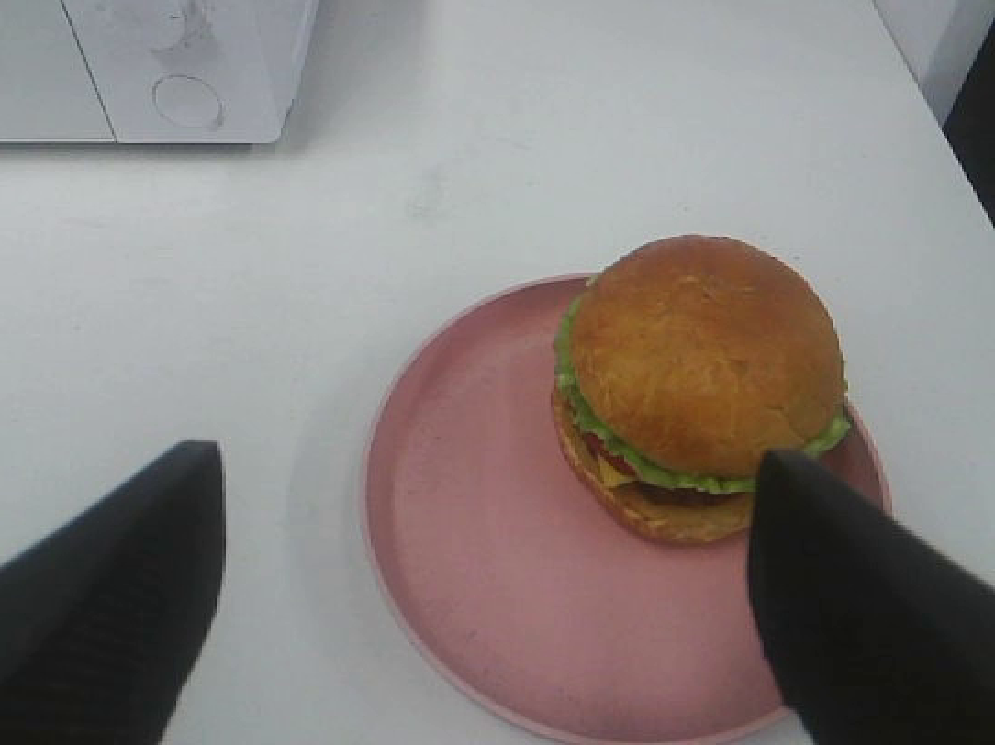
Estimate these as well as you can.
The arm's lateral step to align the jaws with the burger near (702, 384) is three inches right.
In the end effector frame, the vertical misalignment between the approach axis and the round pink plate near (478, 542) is seven inches down.
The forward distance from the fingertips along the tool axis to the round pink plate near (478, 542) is eight inches.
